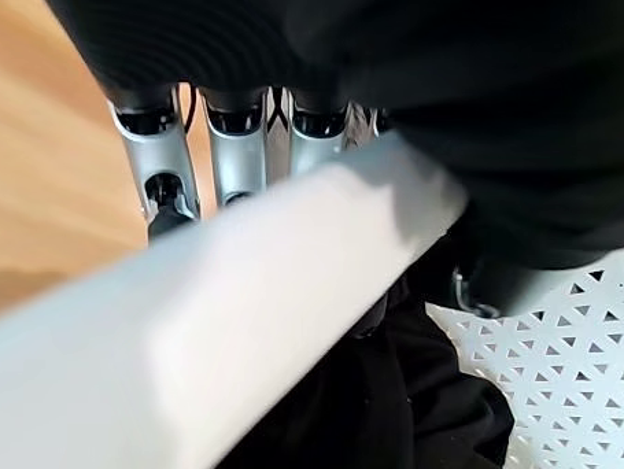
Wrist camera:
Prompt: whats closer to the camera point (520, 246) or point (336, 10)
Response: point (336, 10)

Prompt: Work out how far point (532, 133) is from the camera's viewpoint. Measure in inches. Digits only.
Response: 2.2

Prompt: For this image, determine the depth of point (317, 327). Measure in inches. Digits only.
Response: 2.5

